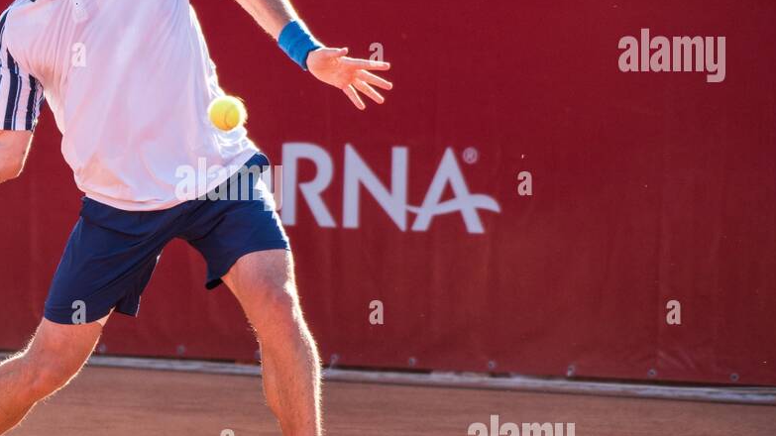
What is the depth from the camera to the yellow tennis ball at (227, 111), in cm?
542.2
